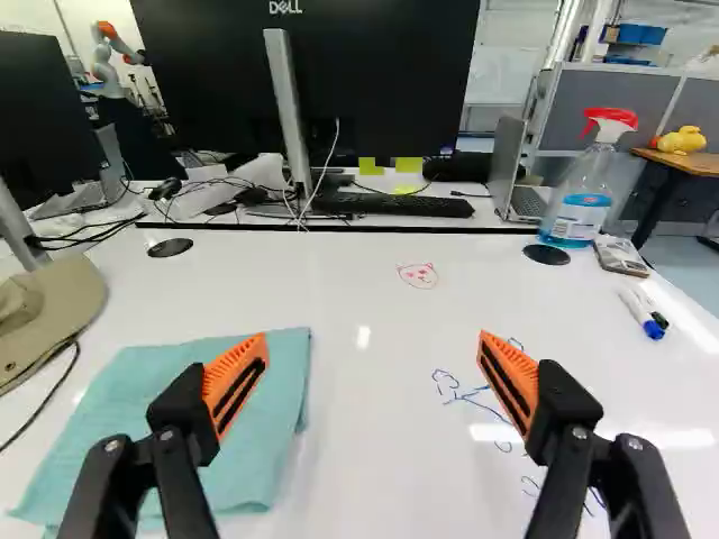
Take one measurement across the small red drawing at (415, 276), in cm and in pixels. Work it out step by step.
True span: about 7.3 cm
Edge pixels: (401, 278), (438, 275)
Span in the image = sqrt((438 - 401)^2 + (278 - 275)^2) = 37 px
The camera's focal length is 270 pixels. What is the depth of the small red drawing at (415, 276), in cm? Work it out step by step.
Depth = focal length * true span / span in the image = 270 * 7.3 / 37 = 53.3 cm
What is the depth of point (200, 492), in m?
0.087
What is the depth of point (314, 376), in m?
0.331
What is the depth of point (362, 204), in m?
0.736
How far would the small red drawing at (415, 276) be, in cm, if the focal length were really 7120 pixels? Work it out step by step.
Depth = focal length * true span / span in the image = 7120 * 7.3 / 37 = 1404.8 cm
